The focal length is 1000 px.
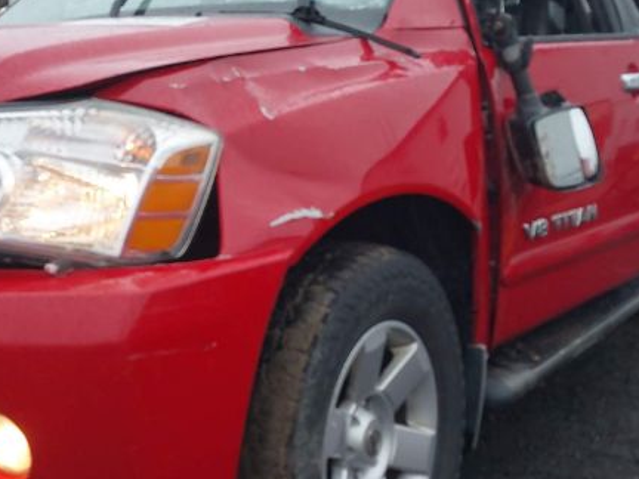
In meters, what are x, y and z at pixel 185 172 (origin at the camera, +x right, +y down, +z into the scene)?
(-0.22, -0.11, 1.61)

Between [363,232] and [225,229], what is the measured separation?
0.60m

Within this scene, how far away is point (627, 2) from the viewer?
3.49 meters

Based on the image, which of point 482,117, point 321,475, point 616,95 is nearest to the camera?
point 321,475

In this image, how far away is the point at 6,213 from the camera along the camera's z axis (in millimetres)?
1576

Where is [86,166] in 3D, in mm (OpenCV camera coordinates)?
(-378, -119, 1595)

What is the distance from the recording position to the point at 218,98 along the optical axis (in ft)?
5.63

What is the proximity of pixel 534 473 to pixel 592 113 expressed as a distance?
1046 millimetres

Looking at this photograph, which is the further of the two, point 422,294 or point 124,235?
point 422,294

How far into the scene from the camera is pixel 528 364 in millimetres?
2755

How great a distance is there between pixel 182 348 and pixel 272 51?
660mm

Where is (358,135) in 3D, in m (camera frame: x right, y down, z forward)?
(0.08, -0.20, 1.96)

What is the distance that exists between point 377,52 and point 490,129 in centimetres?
42

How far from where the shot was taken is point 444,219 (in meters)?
2.39

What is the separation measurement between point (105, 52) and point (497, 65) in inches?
43.6

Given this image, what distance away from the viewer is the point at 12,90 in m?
1.64

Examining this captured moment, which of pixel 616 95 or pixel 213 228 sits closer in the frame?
pixel 213 228

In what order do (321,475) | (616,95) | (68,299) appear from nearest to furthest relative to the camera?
(68,299) < (321,475) < (616,95)

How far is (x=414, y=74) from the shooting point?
2.19m

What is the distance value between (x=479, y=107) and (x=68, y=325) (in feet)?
4.19

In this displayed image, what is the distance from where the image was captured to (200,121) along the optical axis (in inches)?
65.5

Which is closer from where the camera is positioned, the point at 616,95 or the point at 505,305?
the point at 505,305

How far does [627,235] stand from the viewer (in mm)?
3320
